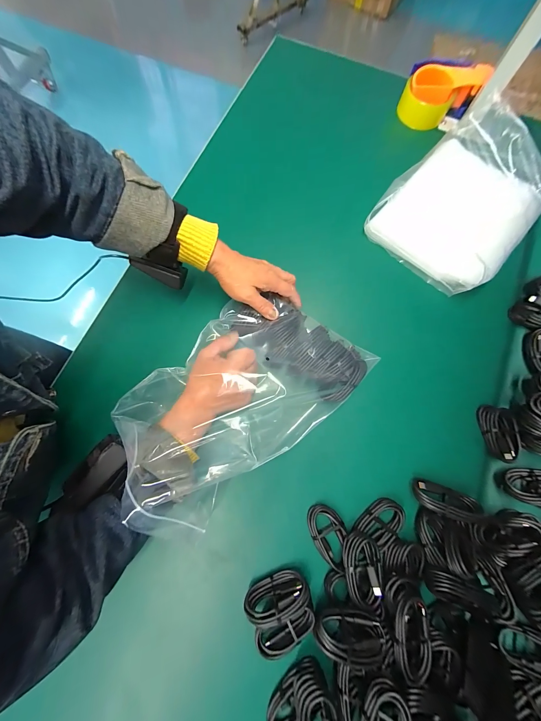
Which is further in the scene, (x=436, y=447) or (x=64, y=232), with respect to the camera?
(x=436, y=447)

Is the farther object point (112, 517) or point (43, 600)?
point (112, 517)

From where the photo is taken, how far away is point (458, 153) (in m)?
0.48

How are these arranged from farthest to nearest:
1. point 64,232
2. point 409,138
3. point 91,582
point 409,138
point 64,232
point 91,582

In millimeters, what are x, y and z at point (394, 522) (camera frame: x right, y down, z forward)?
(158, 206, 328)

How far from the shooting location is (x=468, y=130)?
19.23 inches

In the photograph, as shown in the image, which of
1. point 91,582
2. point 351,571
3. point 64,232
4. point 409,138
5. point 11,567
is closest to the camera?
point 11,567

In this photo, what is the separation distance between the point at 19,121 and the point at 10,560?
32.0 cm

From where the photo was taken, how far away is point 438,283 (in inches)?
16.75

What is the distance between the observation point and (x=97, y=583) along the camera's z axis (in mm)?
230

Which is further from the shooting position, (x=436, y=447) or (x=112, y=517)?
(x=436, y=447)

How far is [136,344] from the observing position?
407mm

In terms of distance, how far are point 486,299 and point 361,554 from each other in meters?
0.42

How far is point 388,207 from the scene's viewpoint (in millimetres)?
445

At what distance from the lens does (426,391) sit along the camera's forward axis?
0.40 meters

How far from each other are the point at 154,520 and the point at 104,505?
2.80 inches

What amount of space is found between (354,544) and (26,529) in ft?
1.05

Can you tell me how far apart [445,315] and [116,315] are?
1.718 ft

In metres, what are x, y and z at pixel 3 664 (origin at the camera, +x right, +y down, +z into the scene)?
(-0.180, 0.206, 0.174)

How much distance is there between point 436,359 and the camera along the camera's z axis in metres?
0.41

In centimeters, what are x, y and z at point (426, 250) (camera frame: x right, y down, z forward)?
(26.2, -18.5, 43.3)

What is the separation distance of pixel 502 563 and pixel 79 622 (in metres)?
0.46

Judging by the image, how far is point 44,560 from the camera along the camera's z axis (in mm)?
212
